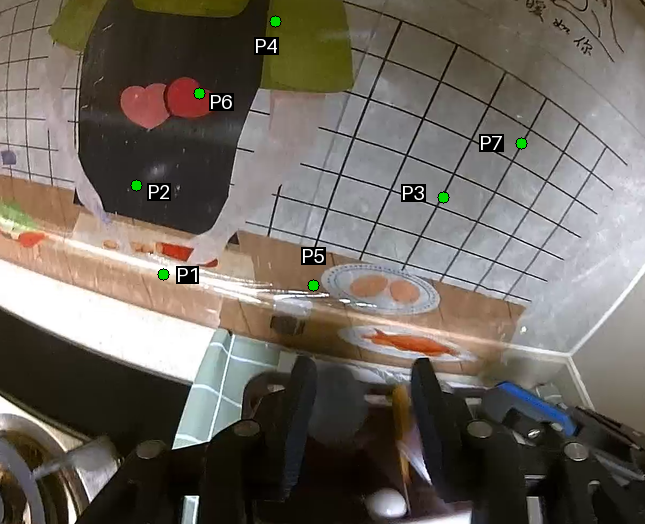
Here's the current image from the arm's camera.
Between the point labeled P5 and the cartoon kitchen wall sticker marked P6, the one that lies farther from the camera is the point labeled P5.
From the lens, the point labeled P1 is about 300 millimetres away.
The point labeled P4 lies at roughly 174 millimetres from the camera.
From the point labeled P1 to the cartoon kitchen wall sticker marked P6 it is 175 millimetres.
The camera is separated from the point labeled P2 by 251 millimetres.
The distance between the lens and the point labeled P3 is 246 millimetres.
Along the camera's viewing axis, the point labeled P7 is 211 millimetres out.
